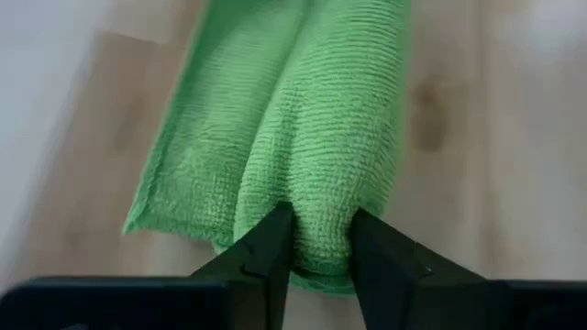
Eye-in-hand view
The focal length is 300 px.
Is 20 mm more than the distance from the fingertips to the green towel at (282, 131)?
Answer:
No.
